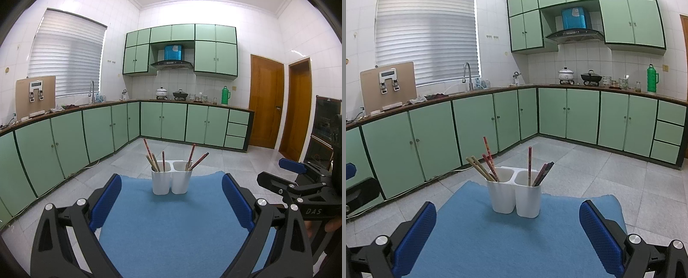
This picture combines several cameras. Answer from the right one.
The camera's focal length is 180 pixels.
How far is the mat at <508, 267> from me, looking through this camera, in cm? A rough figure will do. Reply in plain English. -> The z-distance from the camera to the mat at <508, 267> is 32 cm.
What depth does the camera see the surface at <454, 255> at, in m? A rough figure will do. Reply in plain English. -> The camera is separated from the surface at <454, 255> by 0.34 m.
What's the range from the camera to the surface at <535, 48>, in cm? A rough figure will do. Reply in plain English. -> Relative to the camera, the surface at <535, 48> sits at a depth of 247 cm.
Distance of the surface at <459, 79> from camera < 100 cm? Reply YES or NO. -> NO.
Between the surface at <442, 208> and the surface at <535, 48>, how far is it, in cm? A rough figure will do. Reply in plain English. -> Measured in 3D, the distance from the surface at <535, 48> to the surface at <442, 208> is 259 cm.
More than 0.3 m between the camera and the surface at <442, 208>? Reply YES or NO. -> YES.
